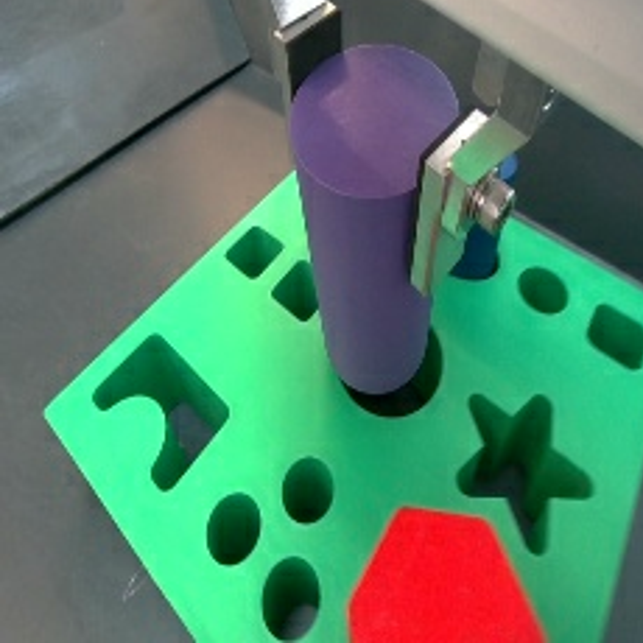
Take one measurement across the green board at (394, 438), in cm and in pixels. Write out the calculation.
Physical span ~ 25.7 cm
Edge pixels: (80, 376), (640, 487)
Span in the image = sqrt((640 - 80)**2 + (487 - 376)**2) = 571 px
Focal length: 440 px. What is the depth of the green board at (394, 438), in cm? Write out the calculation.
Distance from the camera = focal length * physical span / span in the image = 440 * 25.7 / 571 = 19.8 cm
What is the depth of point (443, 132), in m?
0.118
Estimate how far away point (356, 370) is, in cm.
18.8
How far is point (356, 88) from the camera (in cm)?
13.6
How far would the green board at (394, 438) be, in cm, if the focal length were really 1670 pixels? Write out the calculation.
Distance from the camera = focal length * physical span / span in the image = 1670 * 25.7 / 571 = 75.2 cm
